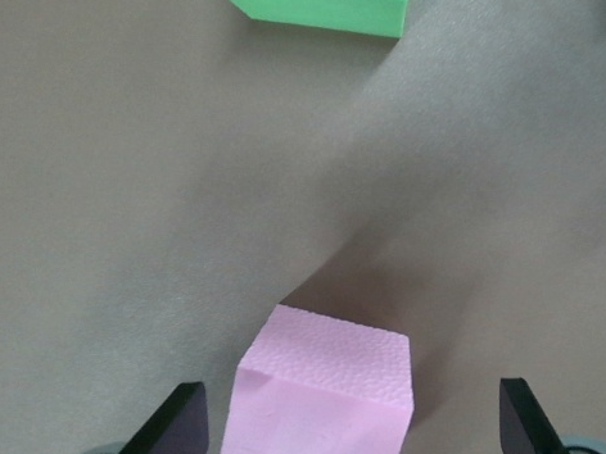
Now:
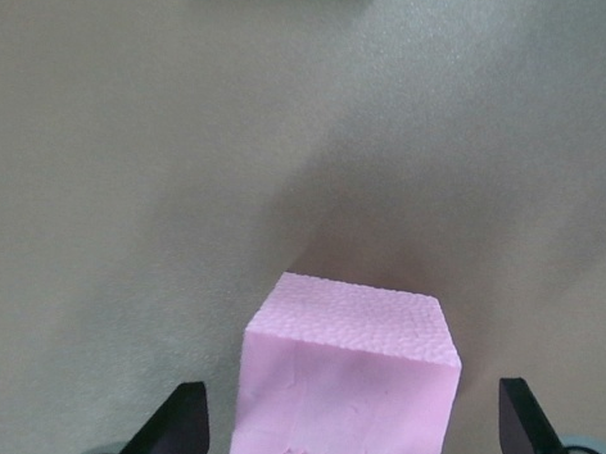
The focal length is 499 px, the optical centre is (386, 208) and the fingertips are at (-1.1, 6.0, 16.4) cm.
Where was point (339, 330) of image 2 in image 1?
[316, 369]
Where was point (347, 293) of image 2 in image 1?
[329, 328]
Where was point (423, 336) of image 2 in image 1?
[386, 378]
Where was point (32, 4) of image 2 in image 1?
[77, 60]
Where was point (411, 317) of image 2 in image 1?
[380, 357]
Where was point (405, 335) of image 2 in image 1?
[371, 376]
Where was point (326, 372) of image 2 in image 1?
[301, 405]
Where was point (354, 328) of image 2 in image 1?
[329, 368]
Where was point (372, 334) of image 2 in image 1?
[344, 374]
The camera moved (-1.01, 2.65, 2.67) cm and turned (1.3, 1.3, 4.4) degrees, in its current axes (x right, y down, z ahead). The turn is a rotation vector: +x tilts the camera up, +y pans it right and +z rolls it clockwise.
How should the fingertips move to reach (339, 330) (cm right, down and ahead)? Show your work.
Match in image 1: (316, 369)
Lens distortion: small
Without the rotation = (316, 369) rotated by (-1.3, -1.3, -4.4) degrees = (317, 388)
Shift in y = 388 − 330 = 58 px
Pixels from centre = 388 − 208 = 180 px
Depth = (focal length × move down − pixels from centre × move ahead) ÷ shift = (499 × 2.65 − 180 × 2.67) ÷ 58 = (1322.35 − 480.6) ÷ 58 = 841.75 ÷ 58 = 14.5 cm
Right of the camera = (x − centre x) × depth ÷ focal length = (339 − 386) × 14.5 ÷ 499 = -1.4 cm
Down from the camera = (y − centre y) × depth ÷ focal length = (330 − 208) × 14.5 ÷ 499 = 3.5 cm
From the fingertips = (right, down, depth) − fingertips = (-1.4, 3.5, 14.5) − (-1.1, 6.0, 16.4) = (-0.3, -2.5, -1.9) cm
Between the fingers? no
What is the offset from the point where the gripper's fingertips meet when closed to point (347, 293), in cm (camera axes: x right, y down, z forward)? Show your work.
Match in image 1: (329, 328)
Lens distortion: small
Without the rotation = (329, 328) rotated by (-1.3, -1.3, -4.4) degrees = (327, 345)
Shift in y = 345 − 293 = 52 px
Pixels from centre = 345 − 208 = 137 px
Depth = (focal length × move down − pixels from centre × move ahead) ÷ shift = (499 × 2.65 − 137 × 2.67) ÷ 52 = (1322.35 − 365.79) ÷ 52 = 956.56 ÷ 52 = 18.4 cm
Right of the camera = (x − centre x) × depth ÷ focal length = (347 − 386) × 18.4 ÷ 499 = -1.4 cm
Down from the camera = (y − centre y) × depth ÷ focal length = (293 − 208) × 18.4 ÷ 499 = 3.1 cm
From the fingertips = (right, down, depth) − fingertips = (-1.4, 3.1, 18.4) − (-1.1, 6.0, 16.4) = (-0.3, -2.9, 2.0) cm
Between the fingers? no
